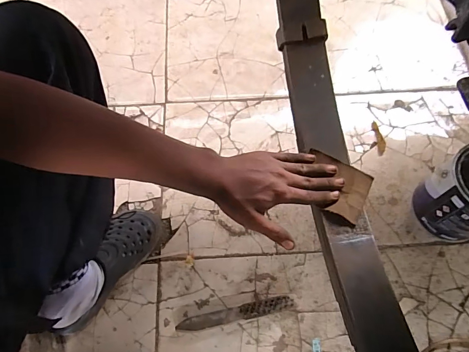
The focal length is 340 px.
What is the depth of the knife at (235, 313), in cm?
64.0
